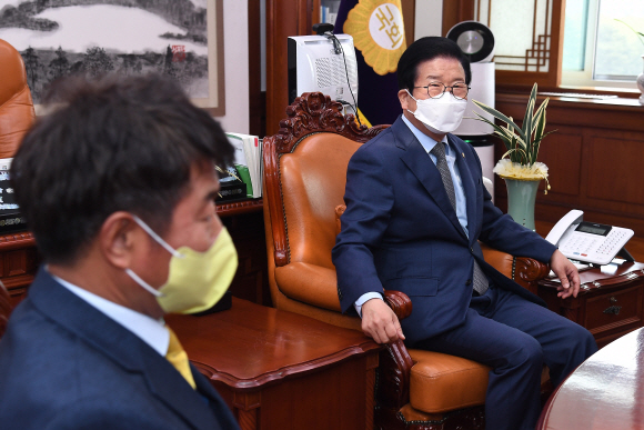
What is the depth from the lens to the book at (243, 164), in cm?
244.5
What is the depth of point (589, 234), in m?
2.73
